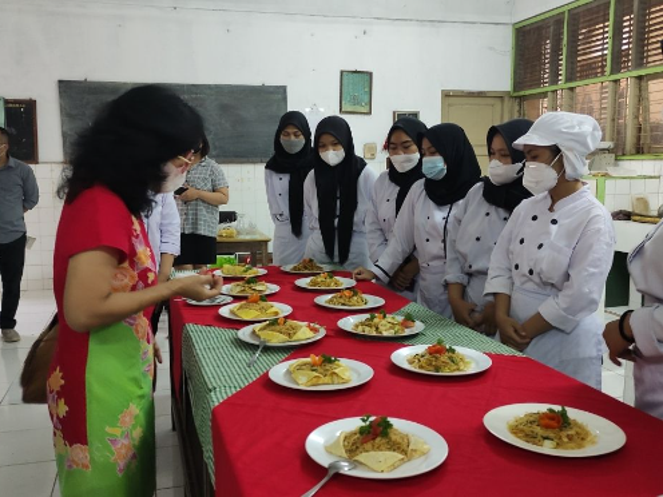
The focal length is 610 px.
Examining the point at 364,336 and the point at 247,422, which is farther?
the point at 364,336

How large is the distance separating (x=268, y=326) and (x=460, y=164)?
141 centimetres

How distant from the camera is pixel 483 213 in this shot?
2696mm

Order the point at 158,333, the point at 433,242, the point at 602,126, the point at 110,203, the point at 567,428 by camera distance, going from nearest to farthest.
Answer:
the point at 567,428 < the point at 110,203 < the point at 433,242 < the point at 158,333 < the point at 602,126

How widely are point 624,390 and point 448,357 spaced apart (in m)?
2.14

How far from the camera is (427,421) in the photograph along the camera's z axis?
53.3 inches

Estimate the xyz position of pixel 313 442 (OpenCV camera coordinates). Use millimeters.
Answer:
(-36, 386, 1209)

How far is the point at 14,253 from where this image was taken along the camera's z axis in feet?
16.1

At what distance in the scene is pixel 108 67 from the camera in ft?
21.5

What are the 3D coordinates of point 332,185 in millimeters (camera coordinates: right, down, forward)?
(3, -380, 3650)

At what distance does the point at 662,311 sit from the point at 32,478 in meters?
2.74

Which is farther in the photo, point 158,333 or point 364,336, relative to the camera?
point 158,333

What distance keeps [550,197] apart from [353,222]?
154cm

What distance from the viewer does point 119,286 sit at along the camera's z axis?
1.52 metres

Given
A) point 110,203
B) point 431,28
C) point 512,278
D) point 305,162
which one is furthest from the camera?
point 431,28

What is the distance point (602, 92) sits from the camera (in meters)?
6.31

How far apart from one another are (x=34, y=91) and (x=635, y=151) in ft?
20.2

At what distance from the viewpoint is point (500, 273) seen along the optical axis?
240 cm

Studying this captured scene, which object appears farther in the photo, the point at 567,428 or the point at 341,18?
the point at 341,18

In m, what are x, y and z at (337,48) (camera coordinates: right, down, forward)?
(0.07, -2.35, 7.17)

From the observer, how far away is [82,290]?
1.41m

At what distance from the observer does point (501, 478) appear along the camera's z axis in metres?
1.10

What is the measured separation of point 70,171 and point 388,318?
44.3 inches
